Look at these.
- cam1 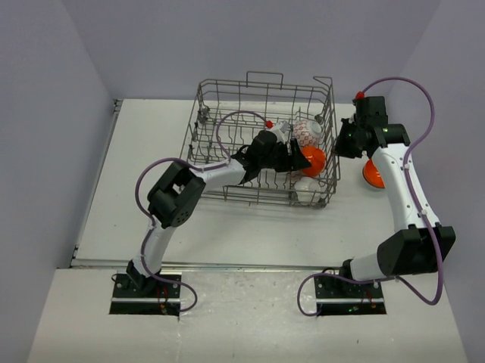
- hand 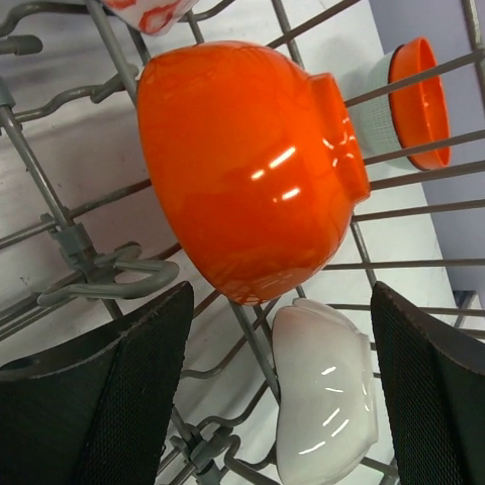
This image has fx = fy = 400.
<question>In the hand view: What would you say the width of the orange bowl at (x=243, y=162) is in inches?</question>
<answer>2.8</answer>
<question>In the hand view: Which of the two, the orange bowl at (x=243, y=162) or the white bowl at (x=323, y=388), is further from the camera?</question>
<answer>white bowl</answer>
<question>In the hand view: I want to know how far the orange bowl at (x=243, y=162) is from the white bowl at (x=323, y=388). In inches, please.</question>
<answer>4.1</answer>
